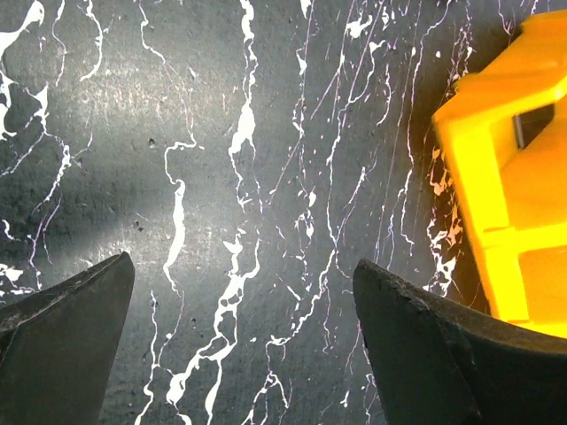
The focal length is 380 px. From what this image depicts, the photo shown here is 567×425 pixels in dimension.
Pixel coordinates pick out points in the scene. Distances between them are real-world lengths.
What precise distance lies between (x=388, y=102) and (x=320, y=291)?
0.465ft

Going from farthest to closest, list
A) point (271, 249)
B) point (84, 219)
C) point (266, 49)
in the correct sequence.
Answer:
point (271, 249) > point (266, 49) > point (84, 219)

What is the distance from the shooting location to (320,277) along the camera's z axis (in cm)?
27.7

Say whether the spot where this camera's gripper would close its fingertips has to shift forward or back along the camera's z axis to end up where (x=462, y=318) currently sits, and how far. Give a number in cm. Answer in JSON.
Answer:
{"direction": "back", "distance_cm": 5.9}

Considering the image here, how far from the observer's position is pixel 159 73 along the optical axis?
18.3 centimetres

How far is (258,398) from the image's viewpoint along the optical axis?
10.67 inches

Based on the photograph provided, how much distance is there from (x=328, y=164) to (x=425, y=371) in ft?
0.587

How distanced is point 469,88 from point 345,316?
188 mm

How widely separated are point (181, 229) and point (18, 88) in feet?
0.331

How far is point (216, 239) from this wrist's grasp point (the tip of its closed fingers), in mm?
78

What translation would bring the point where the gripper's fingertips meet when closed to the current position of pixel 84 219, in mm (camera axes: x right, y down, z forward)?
(-80, -16, 30)

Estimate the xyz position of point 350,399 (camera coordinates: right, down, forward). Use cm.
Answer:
(5.6, 16.0, 33.1)

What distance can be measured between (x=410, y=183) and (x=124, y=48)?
0.226m

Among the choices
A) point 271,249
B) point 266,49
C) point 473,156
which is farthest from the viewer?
point 473,156

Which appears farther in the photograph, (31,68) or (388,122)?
(388,122)

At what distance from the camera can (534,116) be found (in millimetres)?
375

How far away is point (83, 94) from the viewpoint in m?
0.166

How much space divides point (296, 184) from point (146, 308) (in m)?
0.117

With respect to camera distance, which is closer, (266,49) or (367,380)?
(266,49)

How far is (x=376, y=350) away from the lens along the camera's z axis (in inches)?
4.86

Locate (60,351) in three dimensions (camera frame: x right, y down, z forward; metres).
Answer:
(-0.054, 0.034, 0.087)

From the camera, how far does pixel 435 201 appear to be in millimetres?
331

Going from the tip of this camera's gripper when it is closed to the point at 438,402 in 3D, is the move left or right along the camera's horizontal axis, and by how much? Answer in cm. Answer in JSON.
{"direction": "right", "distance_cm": 5.1}

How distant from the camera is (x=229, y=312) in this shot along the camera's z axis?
0.240 metres

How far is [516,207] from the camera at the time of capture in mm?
319

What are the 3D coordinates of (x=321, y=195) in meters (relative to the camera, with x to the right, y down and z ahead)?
(0.024, -0.011, 0.259)

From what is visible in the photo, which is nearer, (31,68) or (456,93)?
(31,68)
